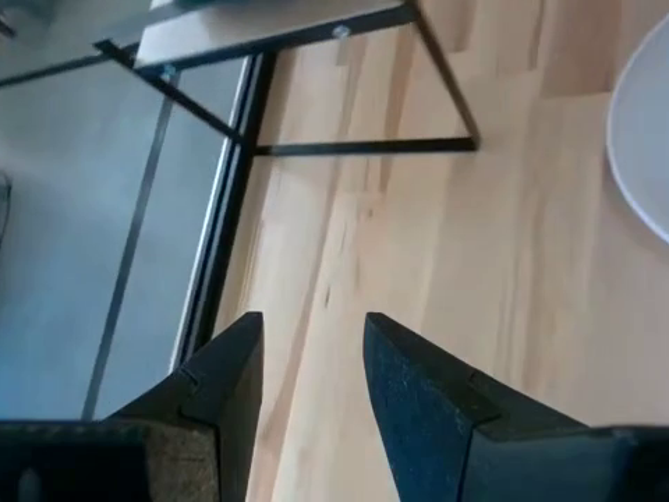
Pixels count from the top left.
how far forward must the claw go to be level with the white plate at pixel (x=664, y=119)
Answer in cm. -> 17.0 centimetres
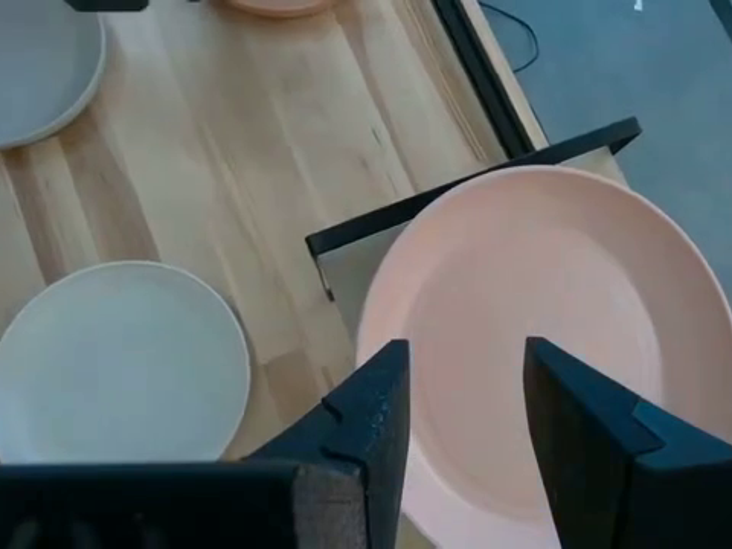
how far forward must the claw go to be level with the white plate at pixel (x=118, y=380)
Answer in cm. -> 23.8 centimetres
